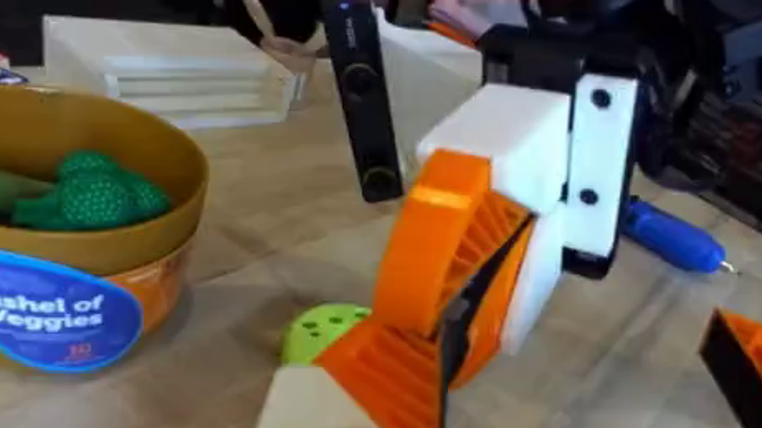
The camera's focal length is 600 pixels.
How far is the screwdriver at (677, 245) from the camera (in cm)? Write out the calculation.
Real size ≈ 4.7 cm
Endpoints: (670, 261), (689, 223)
Size in the image = √((689 − 670)² + (261 − 223)²) = 42 px
Distance from the camera = focal length × real size ÷ size in the image = 600 × 4.7 ÷ 42 = 67.1 cm
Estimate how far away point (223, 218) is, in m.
0.462
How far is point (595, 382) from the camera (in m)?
0.461
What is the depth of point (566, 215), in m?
0.241
